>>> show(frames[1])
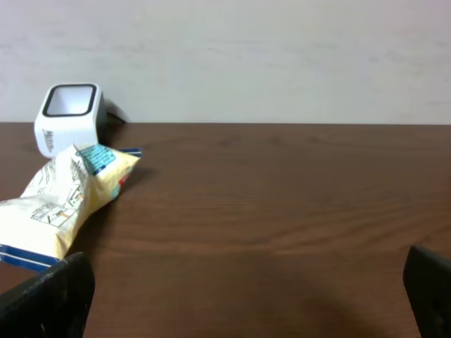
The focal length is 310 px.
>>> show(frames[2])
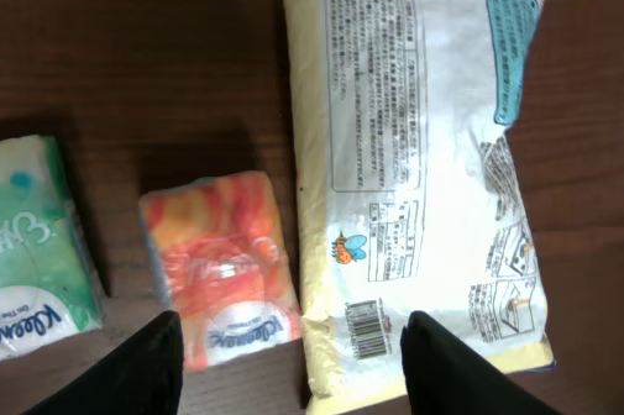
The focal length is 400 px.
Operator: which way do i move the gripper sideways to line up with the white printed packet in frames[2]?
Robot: right
